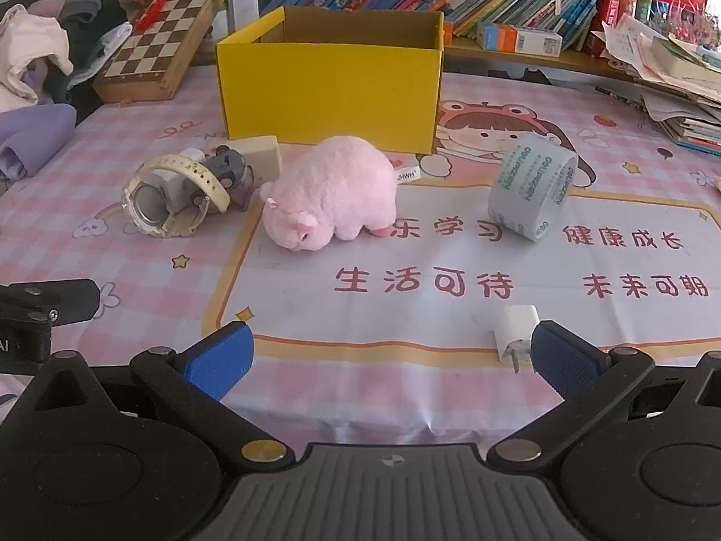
1. If a ripple spread out evenly in all directions from the camera, which object would it pass first, the white charger plug or the cream block at <263, 155>?
a) the white charger plug
b) the cream block
a)
2. Which is horizontally closer to the image's left edge, the cream block at <263, 155> or the white charger plug?
a) the white charger plug
b) the cream block
b)
3. In Hebrew reading order, which of the cream block at <263, 155> or the tape roll would be read first?
a) the cream block
b) the tape roll
b)
4. If the wrist rolled 180 degrees so the camera is upside down, would the cream watch show up to the left or right of the tape roll?
a) right
b) left
a)
